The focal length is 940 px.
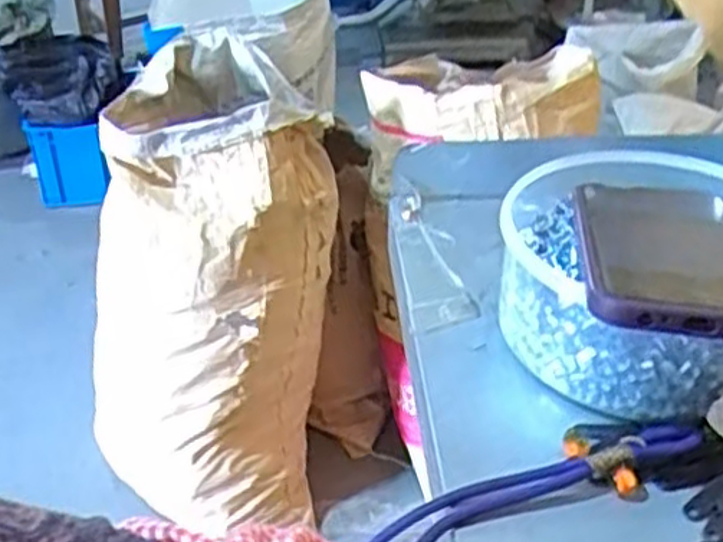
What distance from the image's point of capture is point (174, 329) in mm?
1251

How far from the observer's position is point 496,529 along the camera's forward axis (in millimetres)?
399

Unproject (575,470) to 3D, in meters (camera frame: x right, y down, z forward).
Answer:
(0.092, 0.086, 0.410)

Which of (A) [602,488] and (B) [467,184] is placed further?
(B) [467,184]

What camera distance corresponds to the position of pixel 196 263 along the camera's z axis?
47.35 inches

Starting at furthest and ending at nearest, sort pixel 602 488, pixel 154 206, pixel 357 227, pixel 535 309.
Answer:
1. pixel 357 227
2. pixel 154 206
3. pixel 535 309
4. pixel 602 488

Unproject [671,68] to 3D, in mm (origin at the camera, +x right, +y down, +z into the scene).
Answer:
(718, -471, 2225)

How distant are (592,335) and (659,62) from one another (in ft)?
6.224

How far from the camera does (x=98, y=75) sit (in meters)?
2.165

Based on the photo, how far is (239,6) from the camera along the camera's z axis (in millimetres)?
2077

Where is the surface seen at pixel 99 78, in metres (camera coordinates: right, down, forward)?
(-0.618, -0.456, 2.179)

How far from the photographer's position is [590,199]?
51.4 cm

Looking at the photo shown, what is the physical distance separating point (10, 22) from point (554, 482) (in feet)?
7.239

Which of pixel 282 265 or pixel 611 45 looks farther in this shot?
pixel 611 45

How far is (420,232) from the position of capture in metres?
0.584

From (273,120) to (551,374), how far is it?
0.802 metres

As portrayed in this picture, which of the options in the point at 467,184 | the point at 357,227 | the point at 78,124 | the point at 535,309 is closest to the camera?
the point at 535,309

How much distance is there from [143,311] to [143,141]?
26.6 centimetres

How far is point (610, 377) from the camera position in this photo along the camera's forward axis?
441mm

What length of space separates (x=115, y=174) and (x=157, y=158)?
3.75 inches

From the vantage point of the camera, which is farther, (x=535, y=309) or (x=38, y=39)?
(x=38, y=39)

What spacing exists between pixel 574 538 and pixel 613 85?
1959mm

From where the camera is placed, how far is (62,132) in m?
2.117
